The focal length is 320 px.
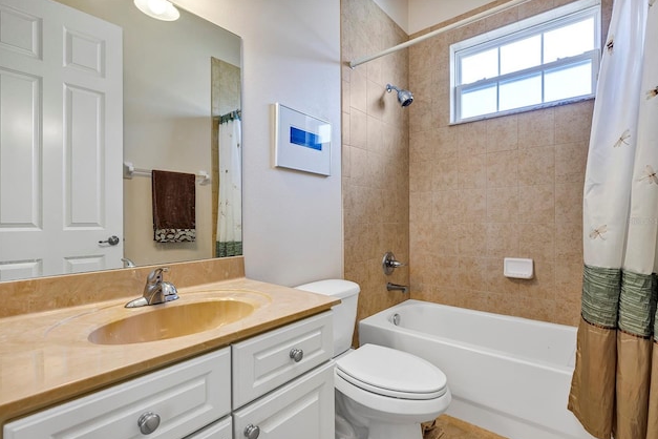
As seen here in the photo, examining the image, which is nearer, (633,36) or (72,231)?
(72,231)

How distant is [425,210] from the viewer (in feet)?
8.09

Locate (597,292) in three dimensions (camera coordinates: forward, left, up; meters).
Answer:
(1.27, -1.08, -0.29)

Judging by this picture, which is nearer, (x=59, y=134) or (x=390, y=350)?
(x=59, y=134)

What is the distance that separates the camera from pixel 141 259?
1.04 metres

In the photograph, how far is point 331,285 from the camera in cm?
160

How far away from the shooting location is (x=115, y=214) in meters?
1.00

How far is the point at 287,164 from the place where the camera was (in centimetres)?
150

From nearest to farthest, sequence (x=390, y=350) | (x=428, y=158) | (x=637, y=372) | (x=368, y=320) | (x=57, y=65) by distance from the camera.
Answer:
(x=57, y=65) → (x=637, y=372) → (x=390, y=350) → (x=368, y=320) → (x=428, y=158)

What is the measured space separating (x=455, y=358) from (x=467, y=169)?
1289 mm

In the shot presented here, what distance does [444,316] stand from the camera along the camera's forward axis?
2.28 m

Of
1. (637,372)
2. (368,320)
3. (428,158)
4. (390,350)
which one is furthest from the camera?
(428,158)

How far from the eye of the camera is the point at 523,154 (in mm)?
2063

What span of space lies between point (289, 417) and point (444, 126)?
218cm

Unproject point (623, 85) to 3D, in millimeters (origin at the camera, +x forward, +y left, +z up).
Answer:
(1254, -1167, 529)

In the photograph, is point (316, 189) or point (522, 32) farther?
point (522, 32)

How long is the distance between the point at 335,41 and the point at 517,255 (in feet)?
5.82

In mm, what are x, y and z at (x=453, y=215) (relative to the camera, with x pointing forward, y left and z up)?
(2337, -922, 27)

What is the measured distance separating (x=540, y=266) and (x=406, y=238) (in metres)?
0.90

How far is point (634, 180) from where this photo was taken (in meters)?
1.18

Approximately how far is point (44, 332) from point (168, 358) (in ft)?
1.15

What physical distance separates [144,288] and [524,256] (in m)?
2.15

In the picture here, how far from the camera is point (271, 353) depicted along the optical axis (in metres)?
0.79
